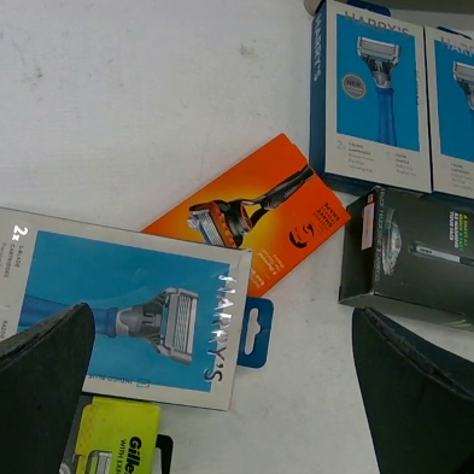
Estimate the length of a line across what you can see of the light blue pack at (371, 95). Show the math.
True size ~ 11.7 cm
Edges: (311, 98), (425, 94)
Apparent size = sqrt((425 - 311)**2 + (98 - 94)**2) = 114 px
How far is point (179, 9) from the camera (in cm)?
44.8
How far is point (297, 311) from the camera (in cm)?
41.6
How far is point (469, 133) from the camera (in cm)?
48.1
